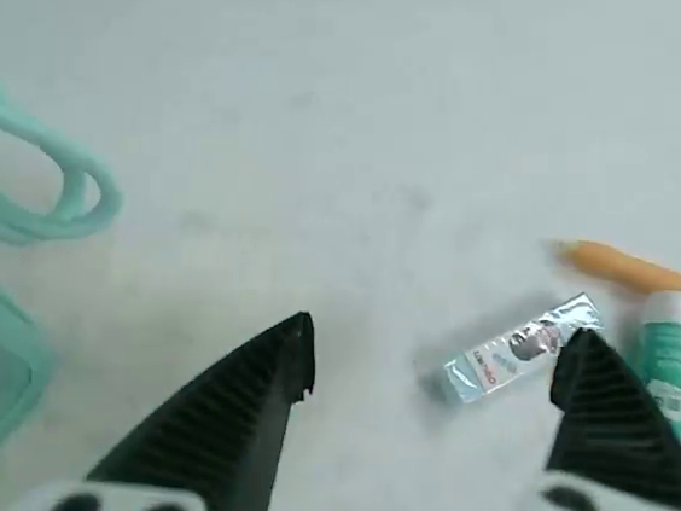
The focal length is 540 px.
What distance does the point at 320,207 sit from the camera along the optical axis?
0.22 meters

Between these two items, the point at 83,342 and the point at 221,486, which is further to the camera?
the point at 83,342

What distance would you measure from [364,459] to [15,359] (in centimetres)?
12.7

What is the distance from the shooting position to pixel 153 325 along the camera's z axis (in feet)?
0.66

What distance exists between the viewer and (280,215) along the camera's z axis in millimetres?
220

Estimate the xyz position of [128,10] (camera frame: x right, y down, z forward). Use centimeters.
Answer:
(-9.9, -11.5, 25.6)

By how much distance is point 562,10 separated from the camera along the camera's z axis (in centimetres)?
26.7

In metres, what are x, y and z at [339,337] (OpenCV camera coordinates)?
(0.000, 0.031, 0.203)

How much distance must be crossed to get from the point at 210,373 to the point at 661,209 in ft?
0.66

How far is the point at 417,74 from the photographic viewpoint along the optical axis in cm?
24.9

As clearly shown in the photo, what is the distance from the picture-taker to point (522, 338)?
0.20 m

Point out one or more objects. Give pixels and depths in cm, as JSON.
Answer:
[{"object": "small silver tube", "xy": [523, 349], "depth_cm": 19.7}]

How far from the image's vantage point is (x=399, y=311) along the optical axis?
0.21 meters

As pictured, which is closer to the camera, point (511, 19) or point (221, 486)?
point (221, 486)

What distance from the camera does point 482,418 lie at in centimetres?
19.4

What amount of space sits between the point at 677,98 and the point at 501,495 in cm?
19.5

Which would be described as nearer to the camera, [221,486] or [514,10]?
[221,486]

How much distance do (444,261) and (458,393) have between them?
0.05m
